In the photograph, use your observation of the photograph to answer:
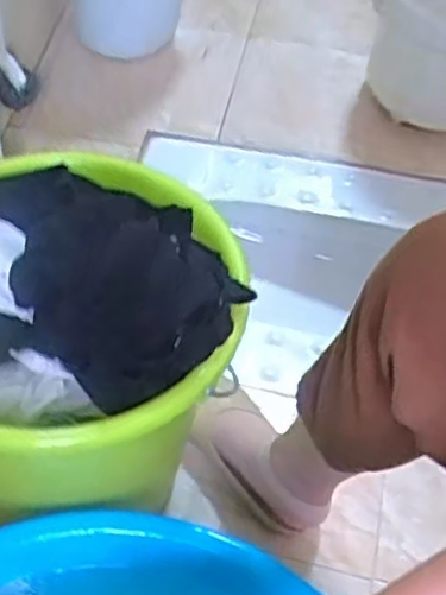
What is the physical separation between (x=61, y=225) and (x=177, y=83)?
74.2 centimetres

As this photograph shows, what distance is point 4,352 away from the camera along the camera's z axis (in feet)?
1.988

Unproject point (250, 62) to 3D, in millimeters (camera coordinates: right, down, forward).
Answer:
(34, -350, 1275)

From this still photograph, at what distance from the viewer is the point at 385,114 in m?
1.254

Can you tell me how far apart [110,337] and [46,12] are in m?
0.821

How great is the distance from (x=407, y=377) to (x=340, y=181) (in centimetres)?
75.8

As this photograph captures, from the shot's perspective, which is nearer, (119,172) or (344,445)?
(344,445)

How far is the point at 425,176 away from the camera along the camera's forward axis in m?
1.199

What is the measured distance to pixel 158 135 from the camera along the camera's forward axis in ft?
4.002

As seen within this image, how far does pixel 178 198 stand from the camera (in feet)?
2.357

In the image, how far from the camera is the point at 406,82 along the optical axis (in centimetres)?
120.2

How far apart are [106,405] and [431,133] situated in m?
0.823

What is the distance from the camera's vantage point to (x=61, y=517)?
2.117 ft

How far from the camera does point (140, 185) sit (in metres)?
0.726

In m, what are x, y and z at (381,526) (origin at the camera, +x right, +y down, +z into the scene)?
(0.171, 0.252, 0.853)

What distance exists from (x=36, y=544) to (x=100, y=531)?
58 mm

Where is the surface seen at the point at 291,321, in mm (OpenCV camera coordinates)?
(103, 43, 1248)

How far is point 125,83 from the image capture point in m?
1.264

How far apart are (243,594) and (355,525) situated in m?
0.242
